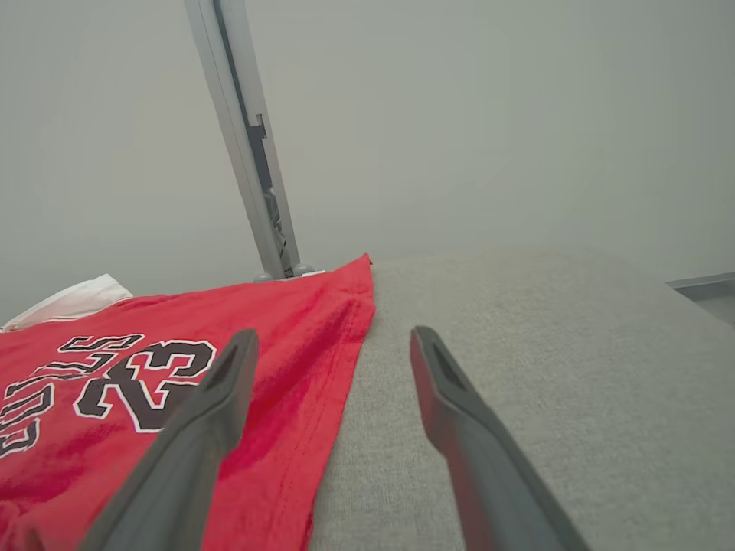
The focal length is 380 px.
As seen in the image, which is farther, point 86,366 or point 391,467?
point 86,366

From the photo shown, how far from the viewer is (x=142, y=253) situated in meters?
0.635

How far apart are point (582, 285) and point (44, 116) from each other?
28.54 inches

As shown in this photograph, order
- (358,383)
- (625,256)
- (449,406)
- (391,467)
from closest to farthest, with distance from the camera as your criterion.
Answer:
1. (449,406)
2. (391,467)
3. (358,383)
4. (625,256)

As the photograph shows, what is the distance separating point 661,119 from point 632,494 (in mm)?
687

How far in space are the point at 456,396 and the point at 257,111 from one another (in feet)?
1.975

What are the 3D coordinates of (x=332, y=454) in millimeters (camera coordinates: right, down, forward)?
(-19, 95, 192)

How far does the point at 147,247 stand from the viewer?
632 mm

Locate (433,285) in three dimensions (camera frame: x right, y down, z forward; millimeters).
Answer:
(59, 10, 350)

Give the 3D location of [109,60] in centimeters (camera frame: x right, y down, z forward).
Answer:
(-36.0, -30.3, 51.0)

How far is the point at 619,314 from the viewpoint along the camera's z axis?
0.968ft

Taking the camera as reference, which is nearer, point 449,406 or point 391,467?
point 449,406

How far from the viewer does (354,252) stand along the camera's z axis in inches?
27.81

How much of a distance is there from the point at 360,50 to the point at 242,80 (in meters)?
0.177

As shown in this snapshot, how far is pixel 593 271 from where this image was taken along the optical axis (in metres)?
0.360

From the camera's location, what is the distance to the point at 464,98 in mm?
608

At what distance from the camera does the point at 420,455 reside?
191 millimetres

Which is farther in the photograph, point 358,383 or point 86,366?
point 86,366

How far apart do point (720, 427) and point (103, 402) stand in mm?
353

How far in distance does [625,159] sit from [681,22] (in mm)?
195

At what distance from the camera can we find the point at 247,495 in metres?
0.159

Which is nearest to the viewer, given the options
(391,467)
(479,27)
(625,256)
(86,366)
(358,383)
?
(391,467)

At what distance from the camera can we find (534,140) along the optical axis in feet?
2.127
